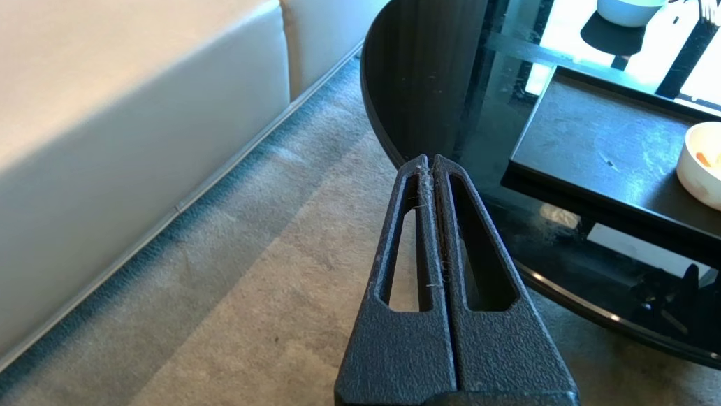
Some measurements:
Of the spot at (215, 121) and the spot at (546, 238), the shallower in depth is the spot at (546, 238).
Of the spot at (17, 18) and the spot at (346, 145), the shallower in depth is the spot at (17, 18).
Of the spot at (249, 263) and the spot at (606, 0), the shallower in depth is the spot at (606, 0).
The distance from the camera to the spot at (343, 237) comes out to 1.025 m.
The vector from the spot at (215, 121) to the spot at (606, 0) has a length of 0.752 m.
